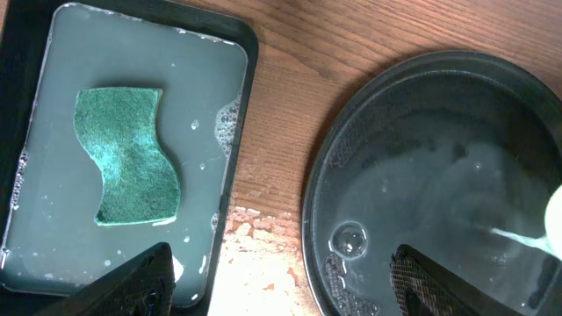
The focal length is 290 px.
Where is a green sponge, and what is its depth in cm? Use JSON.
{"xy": [116, 110], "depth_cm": 23.1}
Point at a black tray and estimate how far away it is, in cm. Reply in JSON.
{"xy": [16, 46], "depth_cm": 22.1}
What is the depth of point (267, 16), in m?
0.284
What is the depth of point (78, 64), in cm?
25.2
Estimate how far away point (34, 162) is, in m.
0.246
